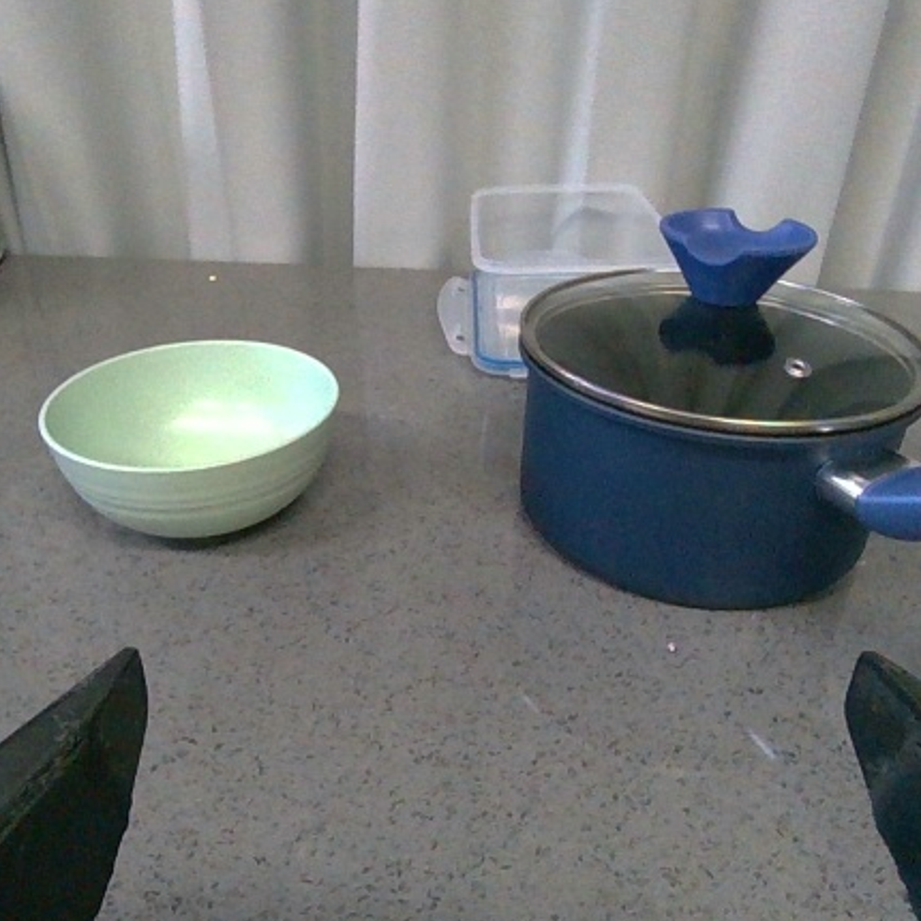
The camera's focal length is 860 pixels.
Question: Estimate the left/right move needed to align the gripper with the green bowl at (187,440).
Answer: 12.4 centimeters left.

Question: Along the line the hand is pointing, how far ahead of the fingertips does the green bowl at (187,440) lie?
Answer: 31.6 centimeters.

